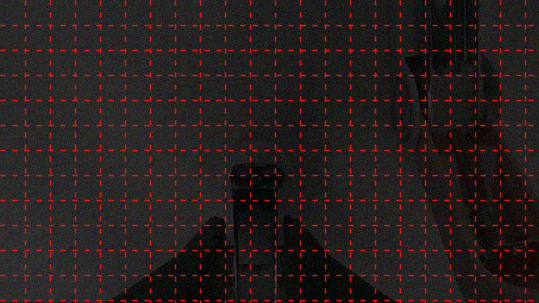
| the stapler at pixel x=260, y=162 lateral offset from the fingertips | 0.2 centimetres to the right. |
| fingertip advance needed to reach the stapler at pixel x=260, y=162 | 2.2 centimetres. |
